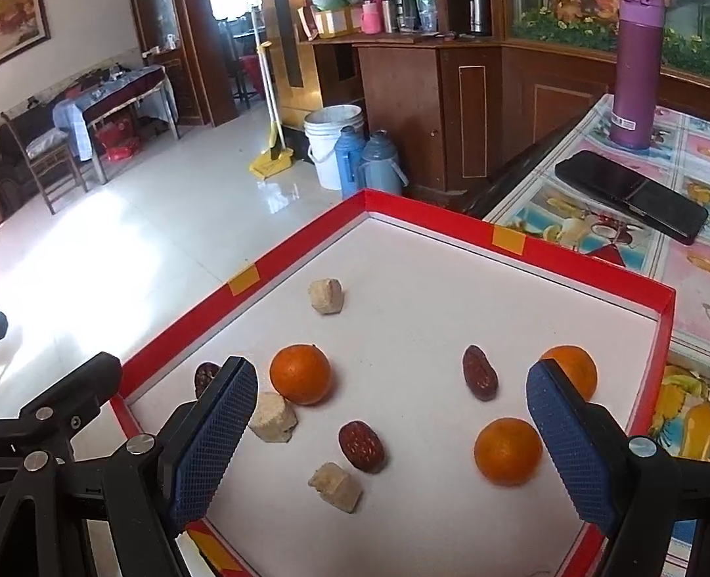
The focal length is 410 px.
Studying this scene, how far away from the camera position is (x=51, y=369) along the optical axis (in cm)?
132.1

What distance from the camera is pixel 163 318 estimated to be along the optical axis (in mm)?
1466

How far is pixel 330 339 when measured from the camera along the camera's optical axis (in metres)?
0.25

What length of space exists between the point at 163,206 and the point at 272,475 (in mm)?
2376

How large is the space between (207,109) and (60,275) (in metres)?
2.10

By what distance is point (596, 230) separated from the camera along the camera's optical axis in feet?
1.02

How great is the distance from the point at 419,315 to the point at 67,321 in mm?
1893

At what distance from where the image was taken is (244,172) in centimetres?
235.4

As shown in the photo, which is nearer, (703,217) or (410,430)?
(410,430)

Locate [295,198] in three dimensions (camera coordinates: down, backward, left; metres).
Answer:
(-0.447, -1.988, 0.301)

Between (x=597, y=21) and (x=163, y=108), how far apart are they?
3.52 metres

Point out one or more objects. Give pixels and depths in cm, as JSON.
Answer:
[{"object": "black phone", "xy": [630, 194], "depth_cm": 32.1}, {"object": "red-rimmed white tray", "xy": [580, 262], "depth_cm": 23.0}, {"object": "purple flask", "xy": [640, 68], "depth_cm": 35.1}]

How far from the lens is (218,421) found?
9.0 cm

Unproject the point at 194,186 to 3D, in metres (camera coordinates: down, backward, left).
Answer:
(-0.619, -2.341, 1.020)

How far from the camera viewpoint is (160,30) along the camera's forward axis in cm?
331.9

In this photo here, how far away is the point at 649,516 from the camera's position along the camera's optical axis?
0.160 ft

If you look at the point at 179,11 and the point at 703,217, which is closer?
the point at 703,217
